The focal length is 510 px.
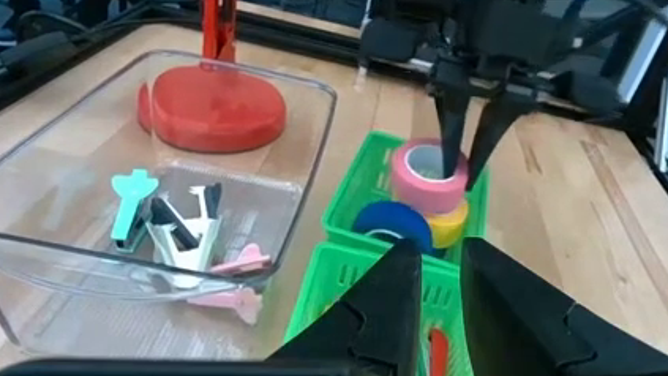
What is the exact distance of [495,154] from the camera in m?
0.609

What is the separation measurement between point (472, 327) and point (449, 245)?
0.325 metres

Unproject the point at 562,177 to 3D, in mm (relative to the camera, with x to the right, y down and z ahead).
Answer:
(276, -12, 590)

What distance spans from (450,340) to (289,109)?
349mm

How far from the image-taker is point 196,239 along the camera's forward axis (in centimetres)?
37.9

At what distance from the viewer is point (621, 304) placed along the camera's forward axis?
16.69 inches

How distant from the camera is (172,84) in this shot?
0.524m

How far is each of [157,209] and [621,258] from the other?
16.70 inches

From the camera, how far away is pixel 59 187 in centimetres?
43.1

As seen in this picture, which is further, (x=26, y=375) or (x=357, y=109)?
(x=357, y=109)

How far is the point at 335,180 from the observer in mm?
508

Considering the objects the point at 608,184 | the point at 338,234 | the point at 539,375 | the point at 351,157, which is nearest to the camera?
the point at 539,375

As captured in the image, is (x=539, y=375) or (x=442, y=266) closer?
(x=539, y=375)

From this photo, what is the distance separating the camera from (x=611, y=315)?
411mm

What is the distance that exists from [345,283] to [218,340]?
8.7cm

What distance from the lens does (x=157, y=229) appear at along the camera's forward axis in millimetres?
378

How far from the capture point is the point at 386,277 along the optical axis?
3.28 inches

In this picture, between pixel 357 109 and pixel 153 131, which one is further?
pixel 357 109

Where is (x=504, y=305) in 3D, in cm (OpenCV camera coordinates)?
(2.5, 1.7, 7.3)

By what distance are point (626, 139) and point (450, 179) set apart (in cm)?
49.2

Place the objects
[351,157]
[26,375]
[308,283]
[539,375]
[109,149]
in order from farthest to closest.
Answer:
[351,157] → [109,149] → [308,283] → [539,375] → [26,375]

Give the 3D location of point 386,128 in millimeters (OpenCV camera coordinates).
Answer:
(64, -72, 617)

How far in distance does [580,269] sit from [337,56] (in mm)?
464
